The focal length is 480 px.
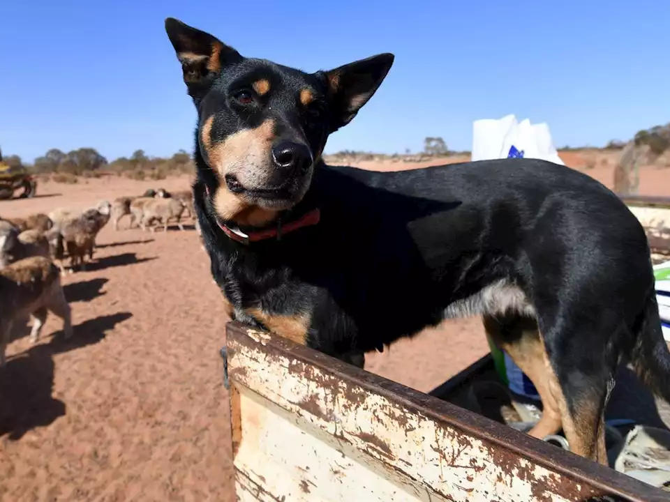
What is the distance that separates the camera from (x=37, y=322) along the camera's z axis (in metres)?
7.61

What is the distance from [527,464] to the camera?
109 centimetres

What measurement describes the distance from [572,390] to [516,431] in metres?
1.42

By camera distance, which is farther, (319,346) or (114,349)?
(114,349)

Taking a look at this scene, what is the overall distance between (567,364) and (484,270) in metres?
0.62

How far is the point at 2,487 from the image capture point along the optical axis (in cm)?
443

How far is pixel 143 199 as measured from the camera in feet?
59.2

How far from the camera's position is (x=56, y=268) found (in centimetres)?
790

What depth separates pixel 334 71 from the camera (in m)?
2.58

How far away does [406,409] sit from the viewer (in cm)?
132

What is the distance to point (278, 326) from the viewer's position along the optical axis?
89.0 inches

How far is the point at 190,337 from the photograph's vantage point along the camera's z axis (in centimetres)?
765

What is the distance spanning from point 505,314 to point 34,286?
7.04 meters

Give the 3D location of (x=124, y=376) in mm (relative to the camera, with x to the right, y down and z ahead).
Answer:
(-2865, 1703, 6406)

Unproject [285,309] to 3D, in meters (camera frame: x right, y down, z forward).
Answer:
(-0.24, 0.28, 2.23)

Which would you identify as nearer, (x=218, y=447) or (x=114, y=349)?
(x=218, y=447)

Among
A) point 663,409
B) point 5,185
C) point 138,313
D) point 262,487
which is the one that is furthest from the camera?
point 5,185

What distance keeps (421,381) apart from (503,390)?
254cm

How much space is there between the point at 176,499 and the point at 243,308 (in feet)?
9.74

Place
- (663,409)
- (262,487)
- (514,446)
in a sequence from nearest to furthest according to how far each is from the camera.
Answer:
1. (514,446)
2. (262,487)
3. (663,409)

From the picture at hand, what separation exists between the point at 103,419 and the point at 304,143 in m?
4.89

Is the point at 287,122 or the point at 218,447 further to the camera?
the point at 218,447

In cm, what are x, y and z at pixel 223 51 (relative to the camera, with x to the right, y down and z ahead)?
(-59, -106, 252)
